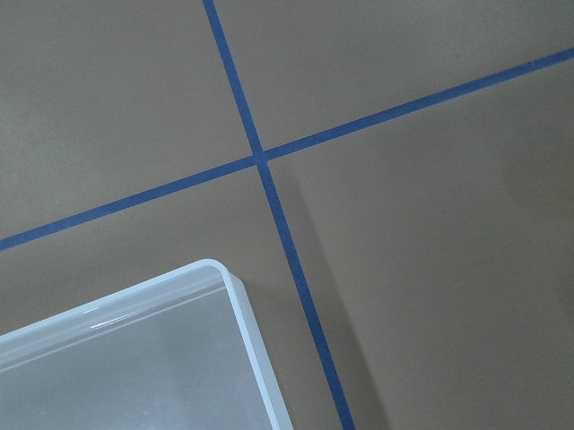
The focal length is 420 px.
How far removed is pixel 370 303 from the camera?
363 mm

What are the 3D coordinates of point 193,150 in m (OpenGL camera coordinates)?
(-0.088, 0.063, -0.392)

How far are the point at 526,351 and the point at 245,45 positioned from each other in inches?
14.75

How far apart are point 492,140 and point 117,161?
348 millimetres

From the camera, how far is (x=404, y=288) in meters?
0.363

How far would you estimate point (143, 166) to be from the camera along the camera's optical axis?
0.393 meters

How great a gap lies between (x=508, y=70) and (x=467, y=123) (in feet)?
0.213

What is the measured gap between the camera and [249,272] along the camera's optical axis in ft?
1.223

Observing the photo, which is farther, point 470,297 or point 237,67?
point 237,67

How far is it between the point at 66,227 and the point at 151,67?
0.172m

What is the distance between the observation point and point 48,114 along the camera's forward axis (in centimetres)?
40.6

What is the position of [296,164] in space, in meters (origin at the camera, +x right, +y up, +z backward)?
(0.008, 0.049, -0.385)

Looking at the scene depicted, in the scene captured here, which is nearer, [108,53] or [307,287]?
[307,287]

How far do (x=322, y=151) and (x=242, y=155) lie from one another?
0.243ft

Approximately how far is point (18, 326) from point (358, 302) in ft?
1.011

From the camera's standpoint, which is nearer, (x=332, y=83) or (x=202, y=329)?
(x=202, y=329)

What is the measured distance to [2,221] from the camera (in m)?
0.393

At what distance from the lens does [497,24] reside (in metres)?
0.393

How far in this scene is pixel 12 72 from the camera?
0.415 meters

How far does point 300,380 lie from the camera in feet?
1.171

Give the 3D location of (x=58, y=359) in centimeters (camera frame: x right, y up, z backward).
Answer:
(-20.4, -12.7, -37.1)
